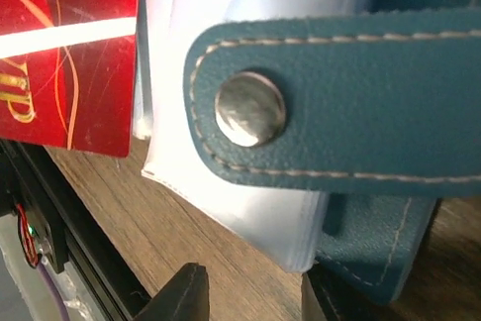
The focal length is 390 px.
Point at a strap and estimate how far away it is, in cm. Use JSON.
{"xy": [411, 102], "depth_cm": 4.3}
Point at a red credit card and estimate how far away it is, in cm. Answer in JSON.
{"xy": [37, 7], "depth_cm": 9.9}
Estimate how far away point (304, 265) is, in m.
0.077
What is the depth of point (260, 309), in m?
0.121
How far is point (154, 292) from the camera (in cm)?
19.0
